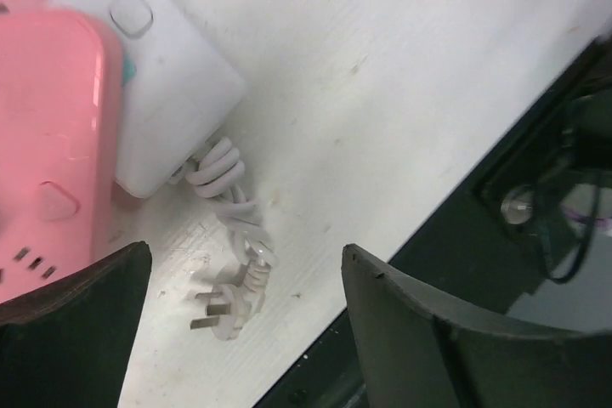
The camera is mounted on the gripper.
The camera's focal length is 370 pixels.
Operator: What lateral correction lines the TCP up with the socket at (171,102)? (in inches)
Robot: left 1.4
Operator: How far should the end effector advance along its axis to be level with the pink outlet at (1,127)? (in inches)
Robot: 0.9
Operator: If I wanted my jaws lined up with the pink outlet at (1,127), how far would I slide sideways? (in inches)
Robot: left 3.4
